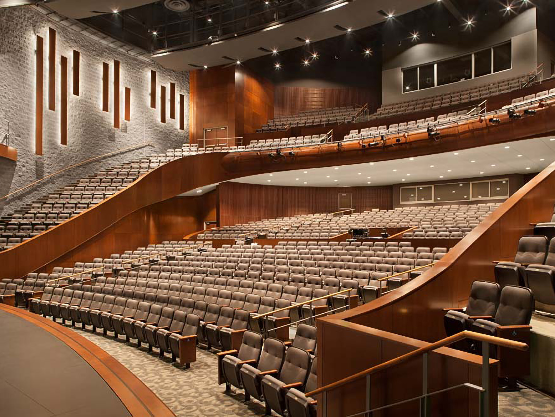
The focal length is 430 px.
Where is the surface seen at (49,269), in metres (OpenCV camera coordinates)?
(-4.78, 1.28, 9.14)

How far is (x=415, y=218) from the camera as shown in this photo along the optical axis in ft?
31.5

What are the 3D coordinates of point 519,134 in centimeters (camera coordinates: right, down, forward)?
(515, -157, 892)

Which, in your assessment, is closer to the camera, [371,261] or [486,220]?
[486,220]

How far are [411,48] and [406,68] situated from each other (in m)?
0.70

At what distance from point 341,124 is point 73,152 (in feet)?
27.8

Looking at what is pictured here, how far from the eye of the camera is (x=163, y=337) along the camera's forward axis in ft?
14.9

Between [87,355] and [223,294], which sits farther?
[223,294]

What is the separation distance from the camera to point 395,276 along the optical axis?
5.02 metres

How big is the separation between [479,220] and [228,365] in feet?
20.6

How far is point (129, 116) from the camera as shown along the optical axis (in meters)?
13.8

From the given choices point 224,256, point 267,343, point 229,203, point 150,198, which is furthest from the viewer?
point 229,203

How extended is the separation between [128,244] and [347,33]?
1093 cm

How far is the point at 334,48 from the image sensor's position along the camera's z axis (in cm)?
1711

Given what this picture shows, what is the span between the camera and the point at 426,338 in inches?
118

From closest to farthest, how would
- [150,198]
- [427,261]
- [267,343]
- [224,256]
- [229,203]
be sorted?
[267,343]
[427,261]
[224,256]
[150,198]
[229,203]

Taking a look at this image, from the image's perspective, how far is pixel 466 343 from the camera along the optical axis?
2.52 metres

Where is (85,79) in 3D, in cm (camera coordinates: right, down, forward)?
(-554, -371, 1254)

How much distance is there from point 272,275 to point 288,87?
12.8m

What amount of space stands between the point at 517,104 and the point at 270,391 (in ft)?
30.6

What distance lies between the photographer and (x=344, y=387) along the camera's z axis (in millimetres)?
2189

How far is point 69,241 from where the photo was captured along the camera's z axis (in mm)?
9432
